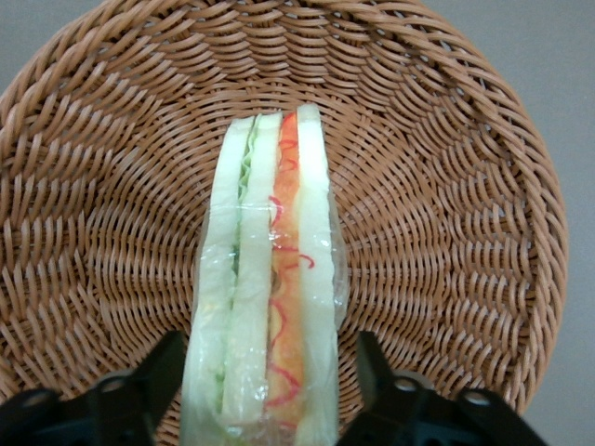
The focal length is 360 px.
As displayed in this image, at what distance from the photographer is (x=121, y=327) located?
0.22 m

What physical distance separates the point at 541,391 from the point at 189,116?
0.29 m

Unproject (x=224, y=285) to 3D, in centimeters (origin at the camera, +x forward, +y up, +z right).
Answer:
(12.6, -2.0, -2.6)

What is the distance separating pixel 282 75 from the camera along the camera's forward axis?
196mm

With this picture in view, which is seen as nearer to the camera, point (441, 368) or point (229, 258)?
point (229, 258)

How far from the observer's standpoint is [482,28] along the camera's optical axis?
0.688ft

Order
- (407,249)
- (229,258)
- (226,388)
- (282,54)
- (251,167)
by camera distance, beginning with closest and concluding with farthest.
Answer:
1. (226,388)
2. (229,258)
3. (251,167)
4. (282,54)
5. (407,249)

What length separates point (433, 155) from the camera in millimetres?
199

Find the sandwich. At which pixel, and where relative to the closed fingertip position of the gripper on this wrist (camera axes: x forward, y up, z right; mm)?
(265, 308), offset (-44, 26, 1)

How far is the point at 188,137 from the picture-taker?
203mm

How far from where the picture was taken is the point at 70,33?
0.15 metres

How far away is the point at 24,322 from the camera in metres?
0.19

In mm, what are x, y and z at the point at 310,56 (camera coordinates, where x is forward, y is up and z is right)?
(182, 87, 6)

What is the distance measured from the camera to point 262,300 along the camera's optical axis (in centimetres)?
12.1

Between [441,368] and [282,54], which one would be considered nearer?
[282,54]

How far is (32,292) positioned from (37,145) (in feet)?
0.26

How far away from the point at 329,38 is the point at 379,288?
13.8 cm

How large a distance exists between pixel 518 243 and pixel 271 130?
0.13 meters
